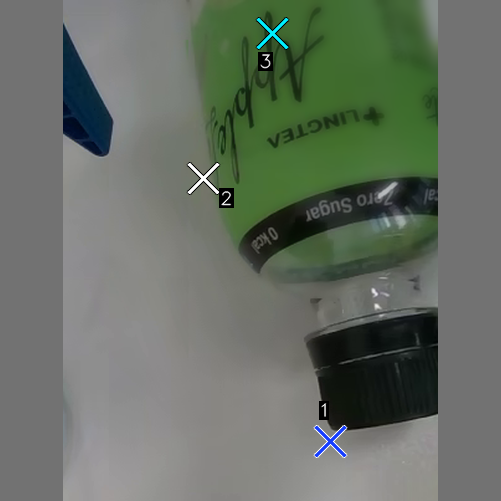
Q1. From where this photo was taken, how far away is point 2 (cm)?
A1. Approx. 17.0 cm

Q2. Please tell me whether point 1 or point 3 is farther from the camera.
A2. Point 1

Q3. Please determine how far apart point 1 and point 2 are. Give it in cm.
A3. Approx. 9.5 cm

